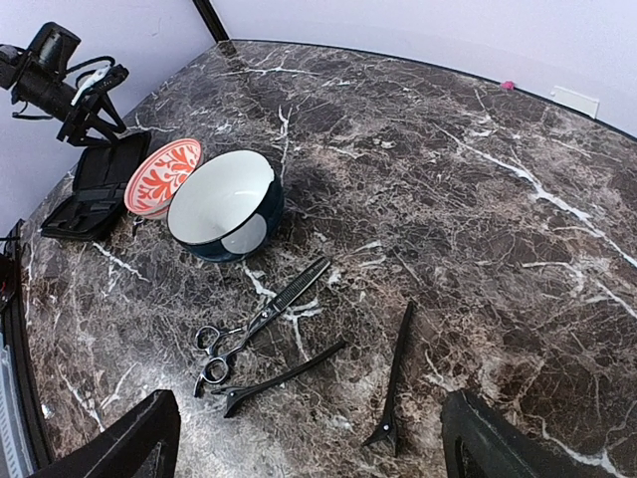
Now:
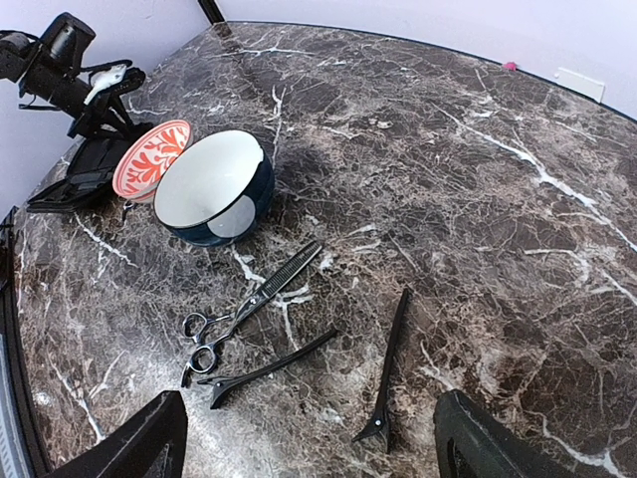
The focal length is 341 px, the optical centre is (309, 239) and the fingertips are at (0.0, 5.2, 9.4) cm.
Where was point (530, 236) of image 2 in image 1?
[527, 250]
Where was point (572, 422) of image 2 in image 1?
[570, 424]
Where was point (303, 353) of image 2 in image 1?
[314, 363]
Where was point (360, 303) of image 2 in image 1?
[367, 315]
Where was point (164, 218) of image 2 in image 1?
[178, 235]
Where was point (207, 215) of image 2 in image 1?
[220, 232]
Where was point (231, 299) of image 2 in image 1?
[243, 312]
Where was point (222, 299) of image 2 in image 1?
[234, 312]
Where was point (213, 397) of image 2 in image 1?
[226, 407]
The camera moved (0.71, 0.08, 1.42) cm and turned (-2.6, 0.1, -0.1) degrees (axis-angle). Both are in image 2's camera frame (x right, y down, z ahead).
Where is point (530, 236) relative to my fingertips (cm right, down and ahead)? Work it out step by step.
In image 1: (527, 250)
Lens distortion: too large to triangulate
Depth: about 22.8 cm
Right of the camera: about 17.2 cm
Down from the camera: about -0.3 cm
Offset = (right, down, depth) - fingertips = (17.2, -0.3, 22.8) - (0.0, 5.2, 9.4) = (17.2, -5.5, 13.4) cm
Is that point where the fingertips would close? no
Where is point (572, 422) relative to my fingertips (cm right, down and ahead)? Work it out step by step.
In image 1: (570, 424)
Lens distortion: too large to triangulate
Depth: about 15.3 cm
Right of the camera: about 17.1 cm
Down from the camera: about 11.9 cm
Offset = (right, down, depth) - fingertips = (17.1, 11.9, 15.3) - (0.0, 5.2, 9.4) = (17.1, 6.7, 5.9) cm
Is that point where the fingertips would close? no
